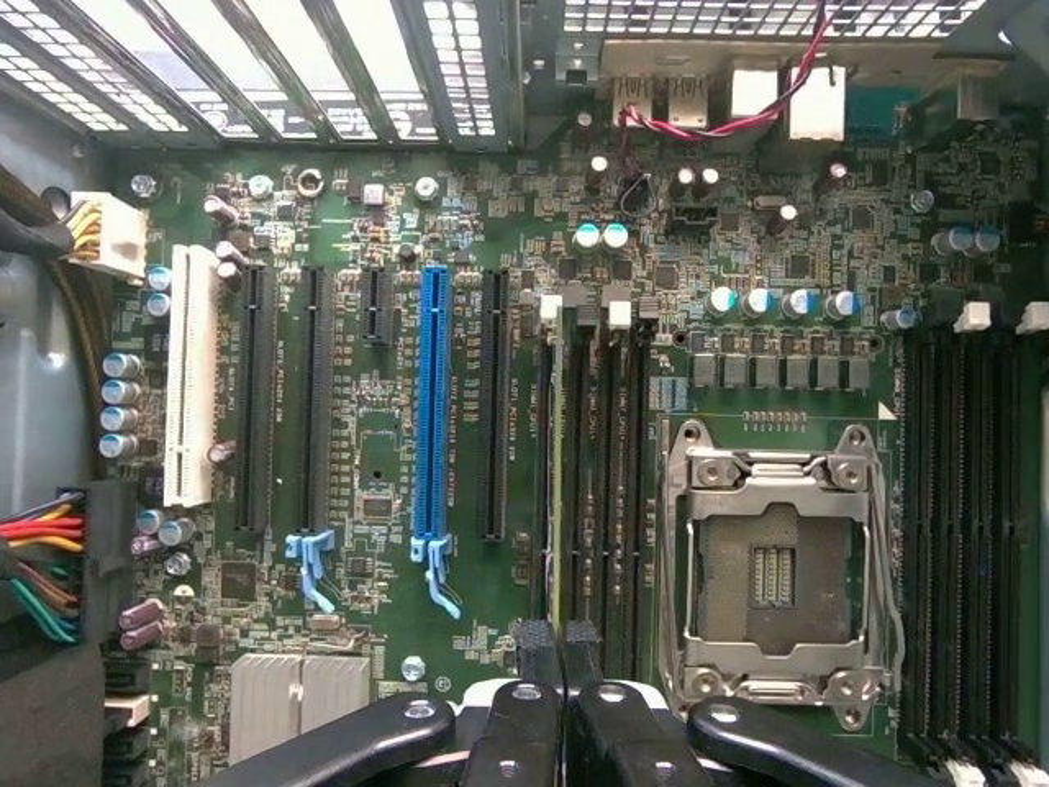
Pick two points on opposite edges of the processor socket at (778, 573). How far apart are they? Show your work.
Actual size ~ 8.4 cm
Edge pixels: (777, 701), (779, 451)
Apparent size = sqrt((779 - 777)**2 + (701 - 451)**2) = 250 px
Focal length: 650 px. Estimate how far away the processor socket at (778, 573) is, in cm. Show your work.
Depth = focal length * actual size / apparent size = 650 * 8.4 / 250 = 21.8 cm
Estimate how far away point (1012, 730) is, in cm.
21.4
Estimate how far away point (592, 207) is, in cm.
22.4
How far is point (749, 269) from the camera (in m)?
0.223
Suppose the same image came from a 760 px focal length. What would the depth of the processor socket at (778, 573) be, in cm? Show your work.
Depth = focal length * actual size / apparent size = 760 * 8.4 / 250 = 25.5 cm
